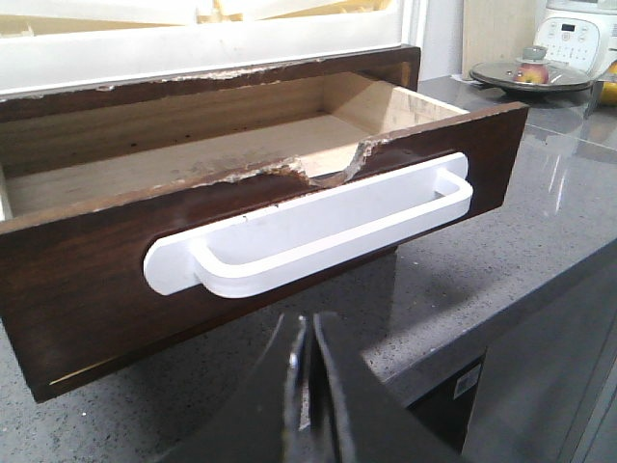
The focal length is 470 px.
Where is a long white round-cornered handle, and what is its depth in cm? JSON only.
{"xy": [318, 226], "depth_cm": 25.0}
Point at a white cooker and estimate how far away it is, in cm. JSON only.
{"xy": [577, 35], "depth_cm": 120.8}
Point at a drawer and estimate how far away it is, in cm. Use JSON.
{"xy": [290, 175], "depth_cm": 23.5}
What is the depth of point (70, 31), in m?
0.268
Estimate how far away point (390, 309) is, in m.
0.428
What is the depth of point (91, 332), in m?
0.211
